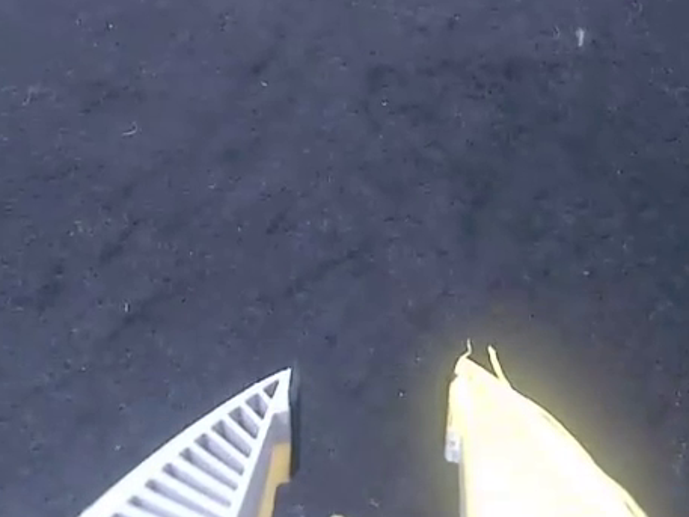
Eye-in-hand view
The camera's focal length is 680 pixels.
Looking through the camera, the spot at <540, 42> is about 10.8 inches away.
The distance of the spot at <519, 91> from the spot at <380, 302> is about 4.2 inches.
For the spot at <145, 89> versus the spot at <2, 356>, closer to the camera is the spot at <2, 356>.
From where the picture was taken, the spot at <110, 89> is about 10.3 inches away.
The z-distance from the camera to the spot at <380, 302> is 8.5 inches.
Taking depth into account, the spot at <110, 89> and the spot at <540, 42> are 6.6 inches apart.
